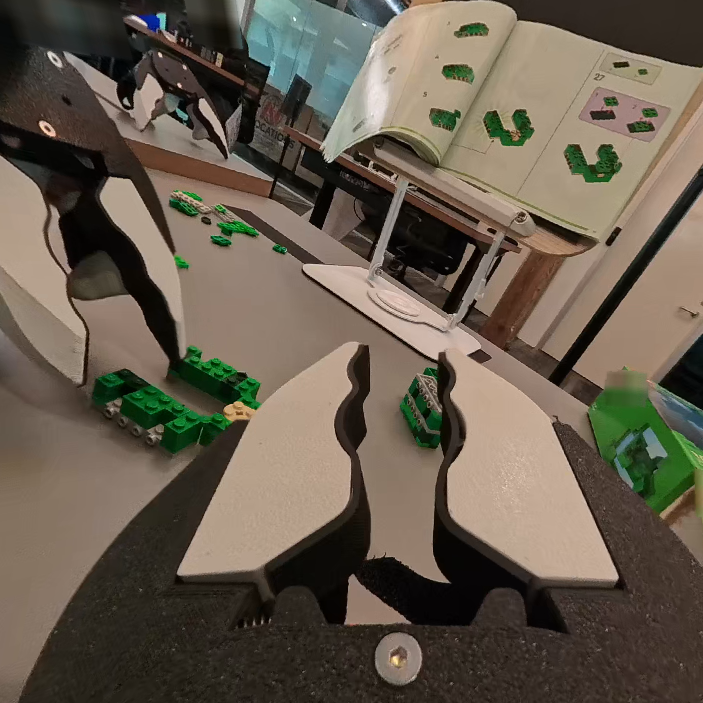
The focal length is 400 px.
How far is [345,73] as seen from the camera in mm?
4640

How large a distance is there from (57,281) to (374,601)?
0.183 metres

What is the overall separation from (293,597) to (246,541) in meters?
0.014

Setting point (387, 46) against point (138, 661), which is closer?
point (138, 661)

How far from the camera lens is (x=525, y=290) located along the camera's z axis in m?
2.376

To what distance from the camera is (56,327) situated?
0.171 m

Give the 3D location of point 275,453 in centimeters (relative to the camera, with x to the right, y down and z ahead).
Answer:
(-1.5, 2.2, 8.5)

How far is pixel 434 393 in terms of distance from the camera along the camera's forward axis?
0.289 m

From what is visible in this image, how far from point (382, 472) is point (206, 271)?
265 millimetres

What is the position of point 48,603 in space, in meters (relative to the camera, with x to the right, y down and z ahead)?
(-0.092, 0.079, 0.132)

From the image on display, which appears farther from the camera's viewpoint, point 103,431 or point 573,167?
point 573,167

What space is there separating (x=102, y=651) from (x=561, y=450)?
8.3 centimetres

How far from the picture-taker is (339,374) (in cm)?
11.0

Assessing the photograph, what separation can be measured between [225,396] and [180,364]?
3.1 cm

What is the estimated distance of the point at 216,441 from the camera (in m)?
0.090

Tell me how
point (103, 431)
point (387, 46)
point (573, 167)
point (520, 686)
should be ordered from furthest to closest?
point (387, 46) > point (573, 167) > point (103, 431) > point (520, 686)

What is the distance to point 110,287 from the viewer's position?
0.235 metres

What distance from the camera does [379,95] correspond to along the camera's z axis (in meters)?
0.452

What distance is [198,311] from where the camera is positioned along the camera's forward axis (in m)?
0.328

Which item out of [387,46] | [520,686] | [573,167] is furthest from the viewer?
[387,46]

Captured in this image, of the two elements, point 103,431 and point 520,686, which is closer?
point 520,686

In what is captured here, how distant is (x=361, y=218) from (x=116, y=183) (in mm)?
2666

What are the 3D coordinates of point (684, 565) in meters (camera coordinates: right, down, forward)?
(0.053, 0.034, 0.055)
